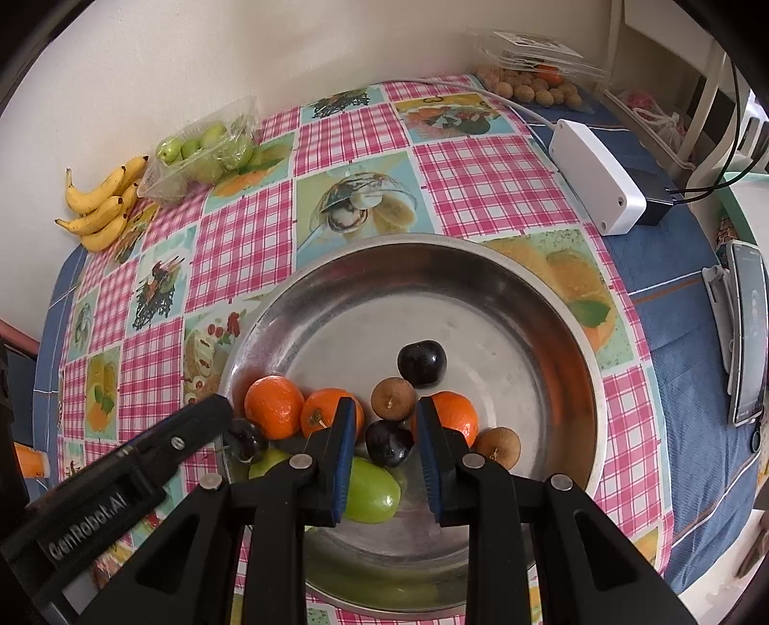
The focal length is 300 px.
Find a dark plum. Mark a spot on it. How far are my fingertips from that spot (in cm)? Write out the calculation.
Where the fingertips would meet: pixel (385, 411), depth ≈ 12.9 cm
Dark plum: pixel (420, 361), depth ≈ 16.1 cm
Forward = object depth - fingertip depth = 16.1 - 12.9 = 3.2 cm
Right of the fingertips ≈ 2.0 cm
Down from the fingertips ≈ -1.9 cm
Total distance = sqrt(forward^2 + right^2 + down^2) = sqrt(3.2^2 + 2.0^2 + (-1.9)^2) = 4.2 cm
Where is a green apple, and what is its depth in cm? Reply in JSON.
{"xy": [169, 148], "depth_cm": 28.5}
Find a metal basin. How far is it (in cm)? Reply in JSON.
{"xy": [337, 322], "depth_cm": 20.3}
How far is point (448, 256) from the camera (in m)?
0.178
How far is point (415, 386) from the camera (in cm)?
17.2
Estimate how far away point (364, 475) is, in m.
0.142
